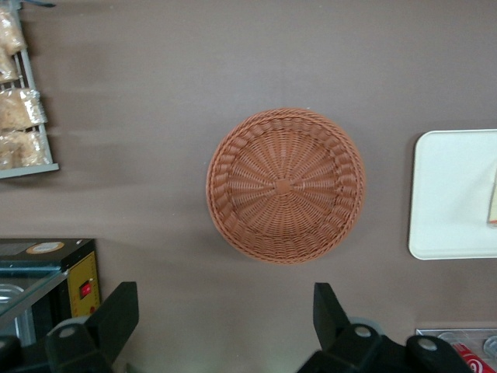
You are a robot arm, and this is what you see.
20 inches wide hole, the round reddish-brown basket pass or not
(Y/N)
Y
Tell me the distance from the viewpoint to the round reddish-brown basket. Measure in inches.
approximately 23.5 inches
